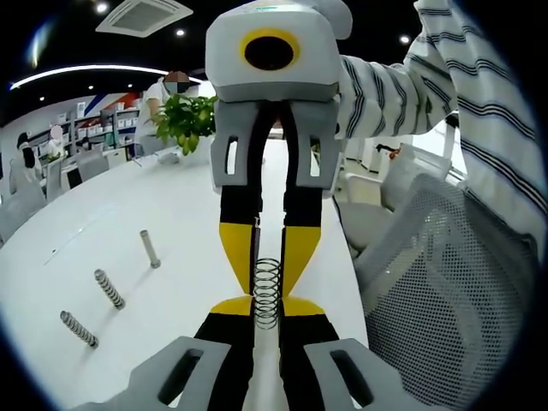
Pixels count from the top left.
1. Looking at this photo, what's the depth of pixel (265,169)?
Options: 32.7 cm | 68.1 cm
68.1 cm
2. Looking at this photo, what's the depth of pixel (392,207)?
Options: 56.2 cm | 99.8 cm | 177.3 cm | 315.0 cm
99.8 cm
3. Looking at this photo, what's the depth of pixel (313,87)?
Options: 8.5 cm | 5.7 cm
8.5 cm
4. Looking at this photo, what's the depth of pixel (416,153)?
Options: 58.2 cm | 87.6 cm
87.6 cm
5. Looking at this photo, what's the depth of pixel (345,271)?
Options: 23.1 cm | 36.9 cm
23.1 cm
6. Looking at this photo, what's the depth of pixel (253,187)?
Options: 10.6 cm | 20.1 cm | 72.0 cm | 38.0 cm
10.6 cm
